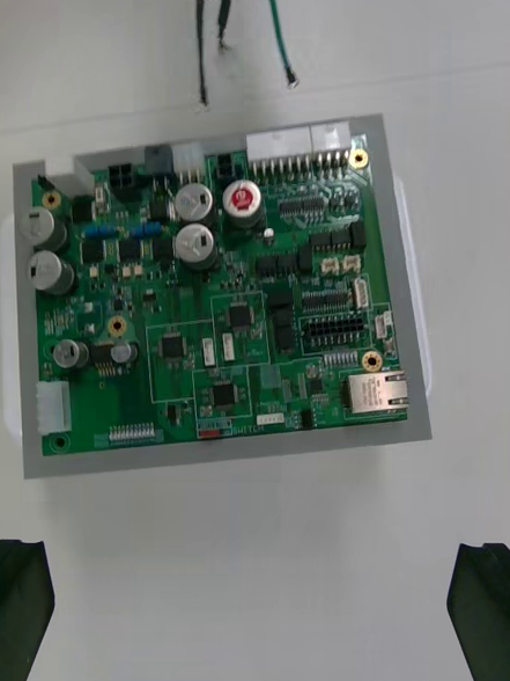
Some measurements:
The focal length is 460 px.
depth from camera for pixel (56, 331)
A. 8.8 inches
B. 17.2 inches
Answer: A.
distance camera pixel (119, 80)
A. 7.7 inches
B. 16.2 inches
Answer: B.
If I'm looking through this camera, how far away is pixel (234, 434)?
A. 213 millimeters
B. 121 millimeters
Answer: A.
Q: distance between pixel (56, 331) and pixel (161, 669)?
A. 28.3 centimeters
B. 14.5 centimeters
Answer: A.
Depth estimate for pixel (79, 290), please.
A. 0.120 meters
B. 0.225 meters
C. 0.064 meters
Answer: B.
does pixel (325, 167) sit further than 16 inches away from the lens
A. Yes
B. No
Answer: B.
